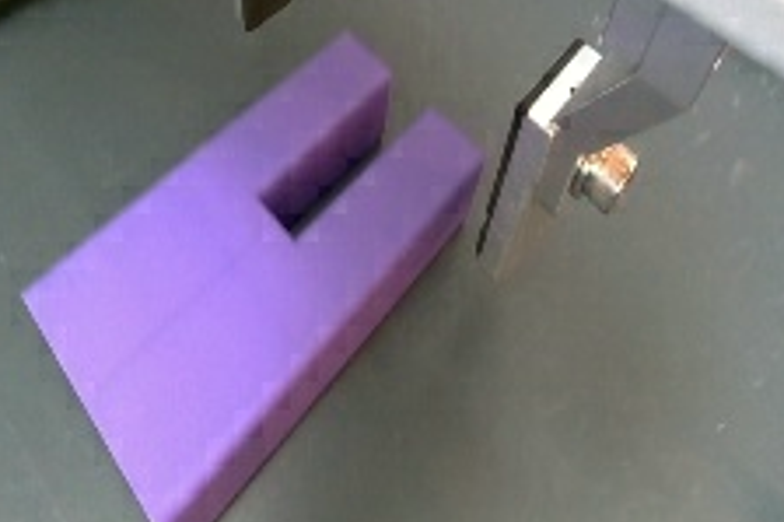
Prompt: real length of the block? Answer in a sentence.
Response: It's about 9.9 centimeters long.

